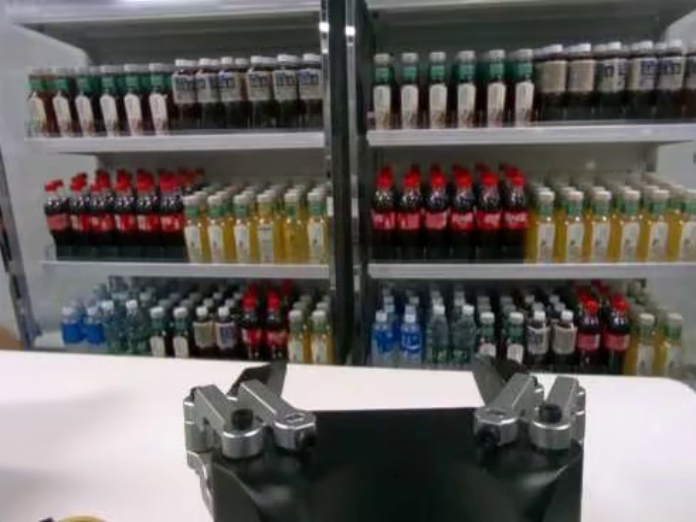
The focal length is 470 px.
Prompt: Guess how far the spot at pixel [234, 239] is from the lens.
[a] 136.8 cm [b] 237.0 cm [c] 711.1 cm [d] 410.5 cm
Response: [a]

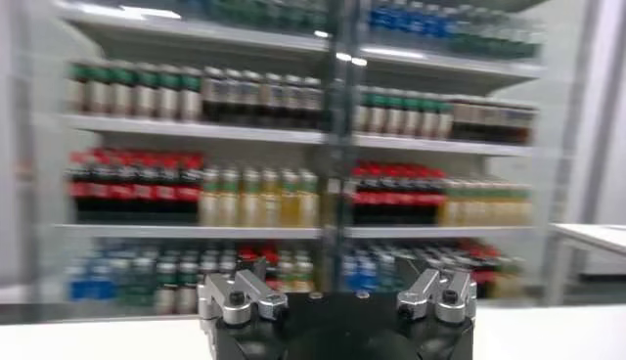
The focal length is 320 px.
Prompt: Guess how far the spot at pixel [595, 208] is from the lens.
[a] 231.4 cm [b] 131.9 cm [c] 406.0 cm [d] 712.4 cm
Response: [a]

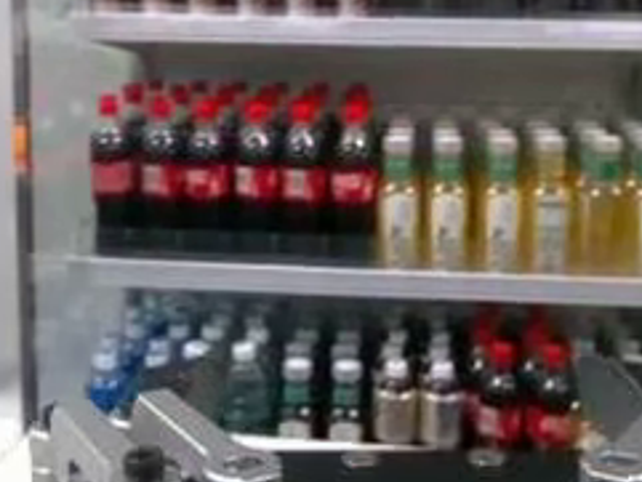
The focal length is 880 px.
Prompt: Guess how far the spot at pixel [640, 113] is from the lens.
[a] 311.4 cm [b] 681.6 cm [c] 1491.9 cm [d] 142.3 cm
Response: [d]

